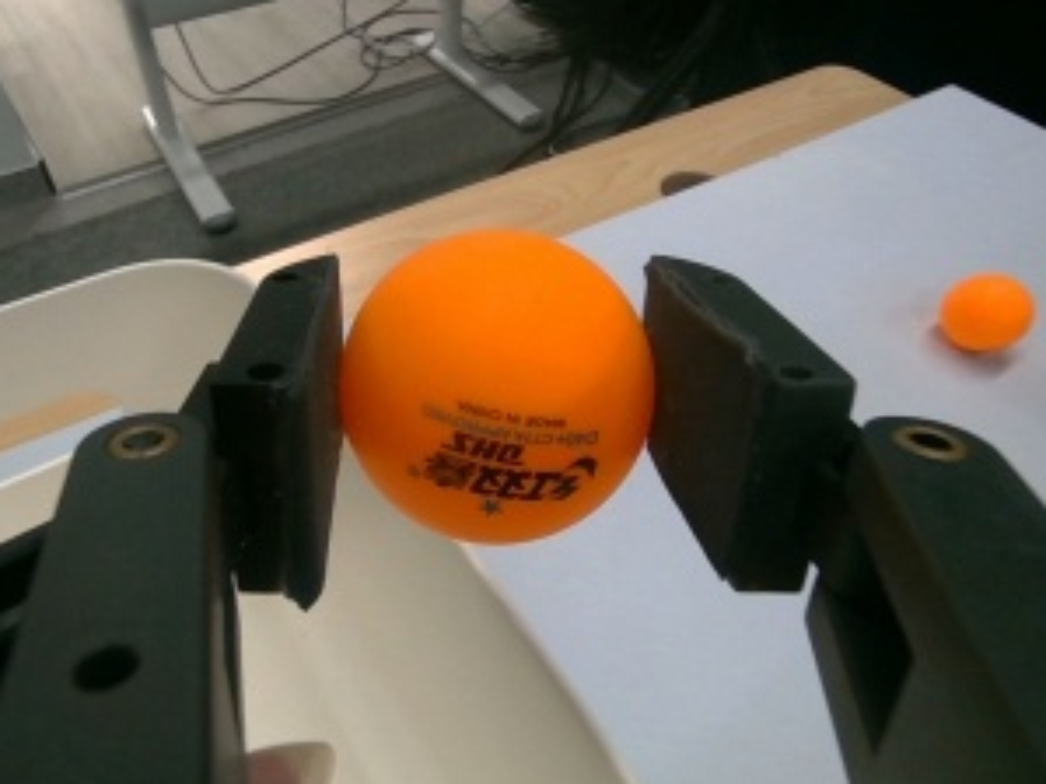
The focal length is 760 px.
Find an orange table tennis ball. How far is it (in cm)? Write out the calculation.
Location: (988, 313)
Edges: (988, 274), (988, 351)
Size in pixels = 351 - 274 = 77 px
Real size ≈ 3.9 cm
Depth = focal length × real size / size in pixels = 760 × 3.9 / 77 = 38.5 cm
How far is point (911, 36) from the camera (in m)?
1.286
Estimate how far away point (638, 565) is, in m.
0.316
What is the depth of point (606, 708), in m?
0.277
